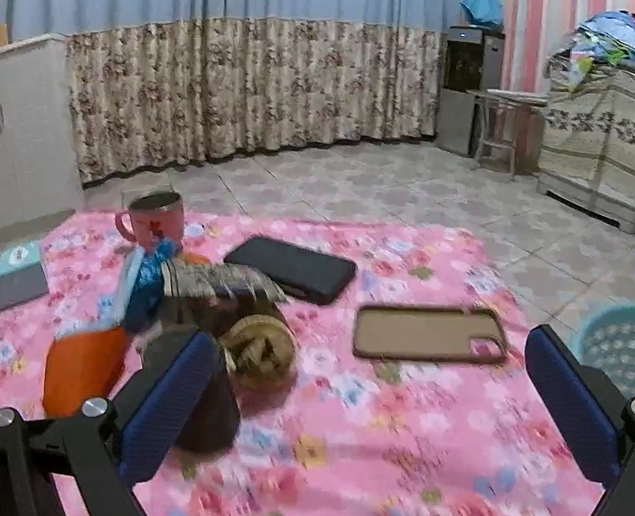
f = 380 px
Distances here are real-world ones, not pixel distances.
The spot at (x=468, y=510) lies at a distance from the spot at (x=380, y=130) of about 2907 millimetres.
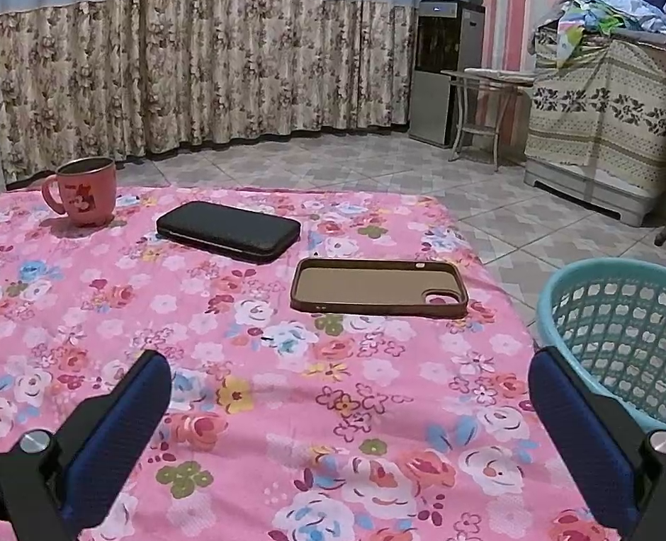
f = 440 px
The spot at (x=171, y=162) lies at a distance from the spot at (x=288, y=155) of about 682 millimetres.
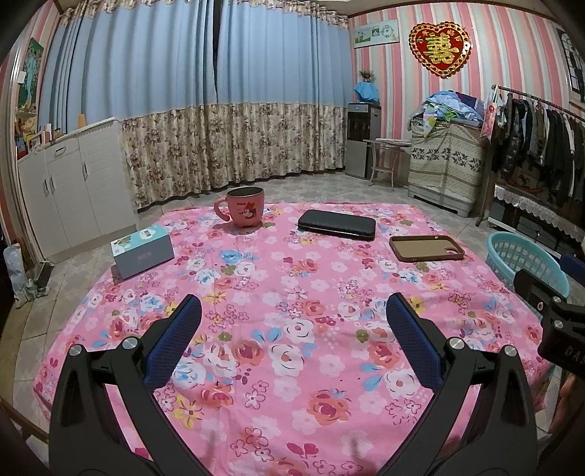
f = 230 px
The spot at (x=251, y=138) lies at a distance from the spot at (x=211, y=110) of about 580 millimetres.
